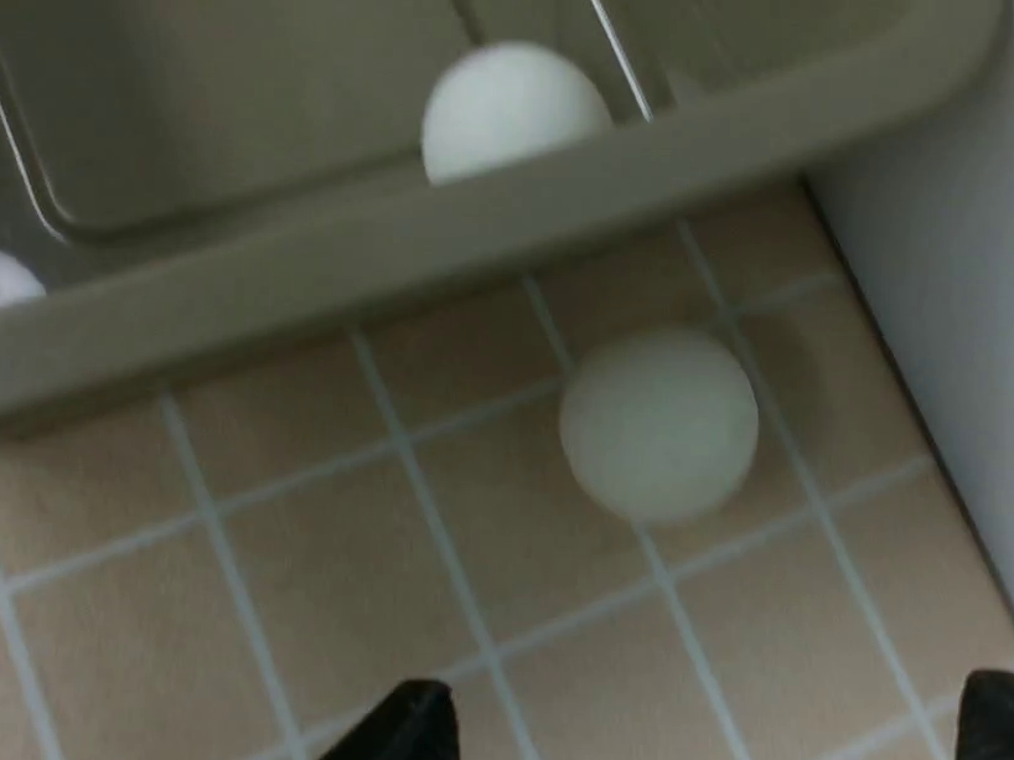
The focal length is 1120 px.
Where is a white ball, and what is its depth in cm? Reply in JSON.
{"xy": [658, 399], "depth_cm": 23.2}
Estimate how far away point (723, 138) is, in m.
0.160
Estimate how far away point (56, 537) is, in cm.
20.6
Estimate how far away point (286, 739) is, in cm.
20.5
